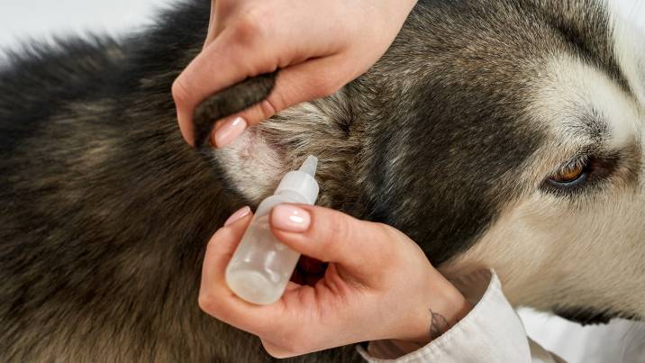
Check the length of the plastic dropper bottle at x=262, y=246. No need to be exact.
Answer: Somewhere around 7 centimeters.
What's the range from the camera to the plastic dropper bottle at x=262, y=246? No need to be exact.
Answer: 39 centimeters from the camera.
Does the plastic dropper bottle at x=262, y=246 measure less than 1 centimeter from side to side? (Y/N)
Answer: N
